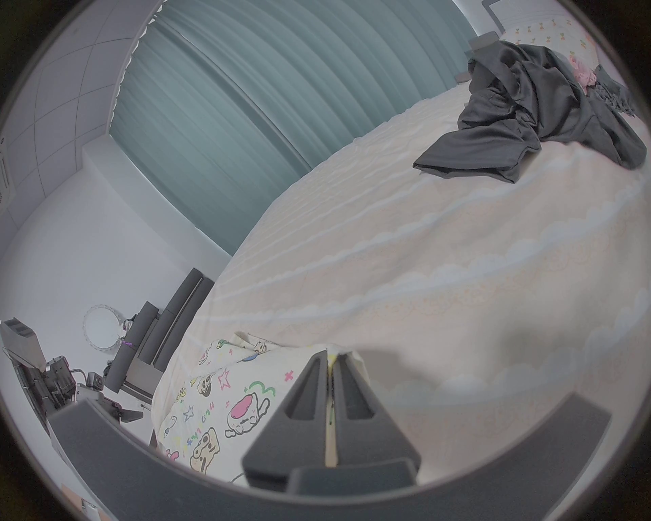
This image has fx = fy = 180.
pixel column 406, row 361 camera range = 9.6 cm.
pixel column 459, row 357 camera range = 7.6 cm.
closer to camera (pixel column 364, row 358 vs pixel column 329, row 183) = Pixel column 364, row 358.
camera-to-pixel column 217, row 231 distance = 199.4 cm.
